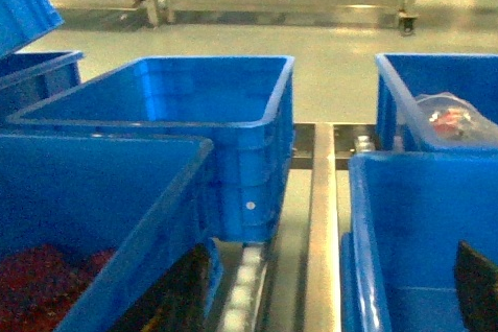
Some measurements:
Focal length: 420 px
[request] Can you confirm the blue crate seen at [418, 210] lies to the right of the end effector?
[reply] Yes
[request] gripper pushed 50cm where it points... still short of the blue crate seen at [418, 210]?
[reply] No
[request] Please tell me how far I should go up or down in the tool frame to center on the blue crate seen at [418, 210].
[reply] Down 17.5cm
